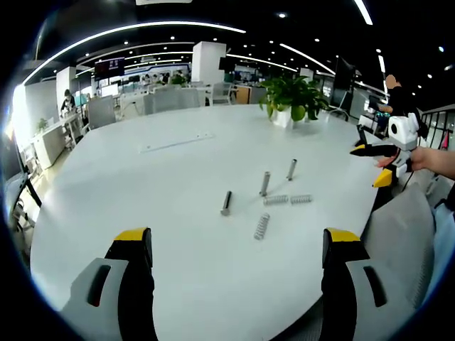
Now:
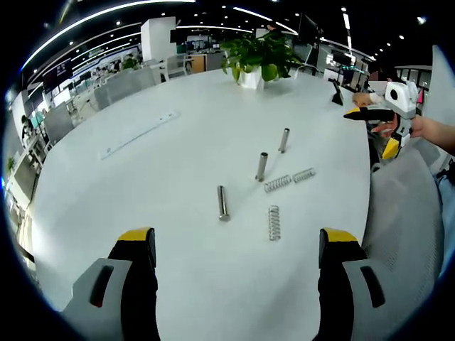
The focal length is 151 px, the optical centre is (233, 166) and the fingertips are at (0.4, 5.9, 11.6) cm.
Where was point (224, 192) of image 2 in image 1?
[231, 196]
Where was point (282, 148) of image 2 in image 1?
[290, 176]
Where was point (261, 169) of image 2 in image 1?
[265, 186]
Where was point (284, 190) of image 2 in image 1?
[280, 206]
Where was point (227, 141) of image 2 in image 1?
[247, 163]
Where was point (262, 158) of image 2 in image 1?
[266, 176]
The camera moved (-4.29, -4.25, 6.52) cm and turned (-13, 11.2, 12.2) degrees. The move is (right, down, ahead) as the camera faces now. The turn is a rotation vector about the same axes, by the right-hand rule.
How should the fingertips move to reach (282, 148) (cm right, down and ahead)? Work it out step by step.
Match in image 1: (290, 176)
Lens distortion: small
Without the rotation = (290, 176) rotated by (13, -11.2, -12.2) degrees = (256, 133)
Shift in x = 256 - 282 = -26 px
Pixels from centre = 256 - 233 = 23 px
Depth = (focal length × move right - pixels from centre × move ahead) / shift = (151 × (-4.29) - 23 × 6.52) / (-26) = (-647.79 - 149.96) / (-26) = -797.75 / (-26) = 30.7 cm
Right of the camera ≈ 10.3 cm
Down from the camera ≈ -3.8 cm
Offset = (right, down, depth) - fingertips = (10.3, -3.8, 30.7) - (0.4, 5.9, 11.6) = (9.9, -9.7, 19.1) cm
Between the fingers? no
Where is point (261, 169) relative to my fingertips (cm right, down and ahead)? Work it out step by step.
Match in image 1: (265, 186)
Lens distortion: small
Without the rotation = (265, 186) rotated by (13, -11.2, -12.2) degrees = (235, 148)
Shift in x = 235 - 261 = -26 px
Pixels from centre = 235 - 233 = 2 px
Depth = (focal length × move right - pixels from centre × move ahead) / shift = (151 × (-4.29) - 2 × 6.52) / (-26) = (-647.79 - 13.04) / (-26) = -660.83 / (-26) = 25.4 cm
Right of the camera = (x - centre x) × depth / focal length = (261 - 233) × 25.4 / 151 = 4.7 cm
Down from the camera = (y - centre y) × depth / focal length = (169 - 166) × 25.4 / 151 = 0.5 cm
Offset = (right, down, depth) - fingertips = (4.7, 0.5, 25.4) - (0.4, 5.9, 11.6) = (4.3, -5.4, 13.8) cm
Between the fingers? no
